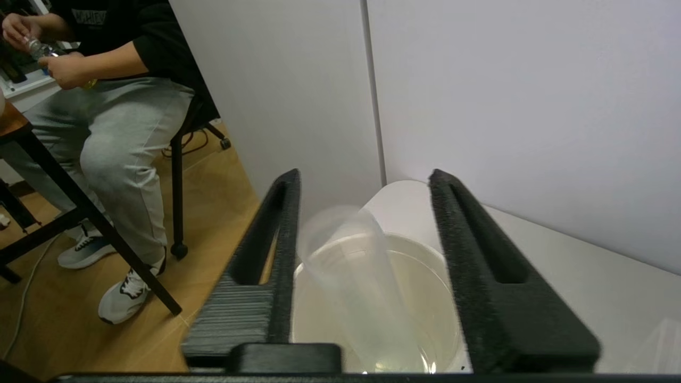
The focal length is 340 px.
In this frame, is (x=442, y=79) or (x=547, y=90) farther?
(x=442, y=79)

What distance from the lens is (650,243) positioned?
230 millimetres

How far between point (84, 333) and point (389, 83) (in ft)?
4.685

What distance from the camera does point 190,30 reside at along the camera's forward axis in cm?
55.4

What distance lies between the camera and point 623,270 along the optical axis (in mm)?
233

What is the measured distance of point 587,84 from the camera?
20.3 cm

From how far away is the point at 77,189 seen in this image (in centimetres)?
82.2

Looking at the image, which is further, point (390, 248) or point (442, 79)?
point (442, 79)

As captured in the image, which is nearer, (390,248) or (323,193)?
(390,248)

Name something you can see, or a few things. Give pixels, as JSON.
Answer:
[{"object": "pale cup", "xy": [425, 298]}, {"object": "clear empty tube", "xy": [356, 277]}]

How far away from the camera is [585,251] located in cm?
25.3

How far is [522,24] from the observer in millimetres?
208

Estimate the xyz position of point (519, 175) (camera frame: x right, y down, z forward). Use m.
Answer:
(0.145, -0.011, 0.272)

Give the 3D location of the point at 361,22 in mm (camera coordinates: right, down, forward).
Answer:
(21, -146, 299)

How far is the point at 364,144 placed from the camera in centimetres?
40.7

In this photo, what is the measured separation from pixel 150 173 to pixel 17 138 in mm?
335

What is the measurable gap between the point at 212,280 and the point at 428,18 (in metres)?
1.234
